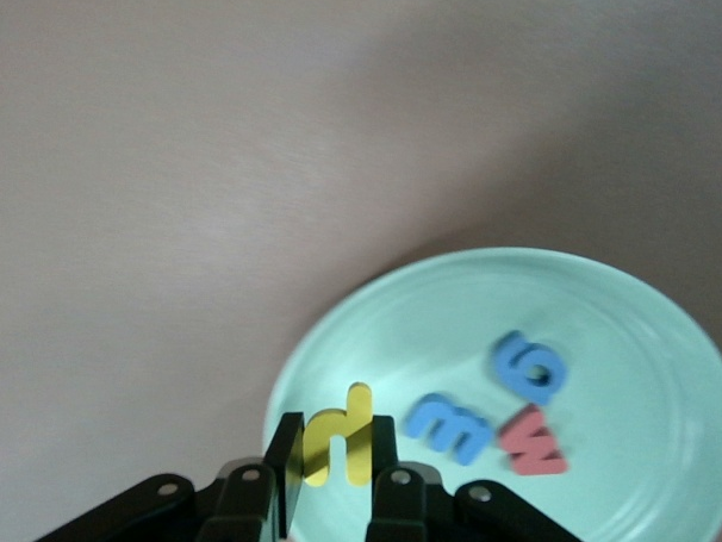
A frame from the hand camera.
(1) How far is point (161,41) away from point (42,523)?
A) 178 millimeters B) 273 millimeters
Solution: B) 273 millimeters
(2) How far is point (579,490) away from point (672,337)?
A) 304 millimeters B) 165 millimeters C) 560 millimeters D) 90 millimeters
Solution: D) 90 millimeters
(3) How far is point (604,294) away from point (383,162)?
A) 166 millimeters B) 105 millimeters
Solution: B) 105 millimeters
(4) How far is point (604,294) from where the picture was taken?
A) 386 millimeters B) 1698 millimeters C) 184 millimeters D) 809 millimeters
Solution: C) 184 millimeters
(5) Let me know the depth of point (383,162).
A) 405 millimeters B) 193 millimeters
Solution: B) 193 millimeters
(6) Compared with point (672,337), is point (579,490) farther from the camera?
A) No B) Yes
Solution: B) Yes
